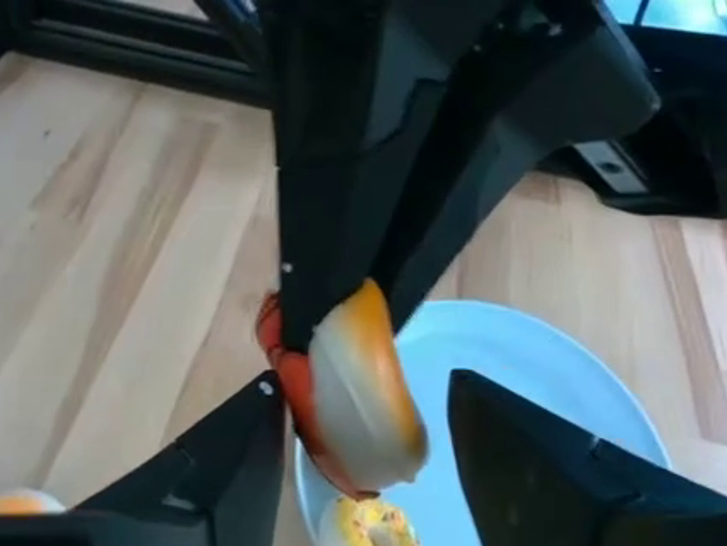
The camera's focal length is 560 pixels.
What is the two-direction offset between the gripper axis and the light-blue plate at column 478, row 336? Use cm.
Move 7.8 centimetres right and 7.3 centimetres down.
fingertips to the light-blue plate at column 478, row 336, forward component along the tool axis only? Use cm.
The light-blue plate at column 478, row 336: 19.8 centimetres.
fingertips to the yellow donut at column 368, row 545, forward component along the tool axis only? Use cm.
The yellow donut at column 368, row 545: 8.2 centimetres.
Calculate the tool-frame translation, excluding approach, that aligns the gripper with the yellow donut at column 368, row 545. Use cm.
It's 0.8 centimetres right and 11.5 centimetres down.
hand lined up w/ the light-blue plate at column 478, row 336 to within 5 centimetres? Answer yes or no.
No
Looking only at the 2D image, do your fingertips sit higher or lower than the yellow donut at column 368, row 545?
In the 2D image, the fingertips appear higher than the yellow donut at column 368, row 545.
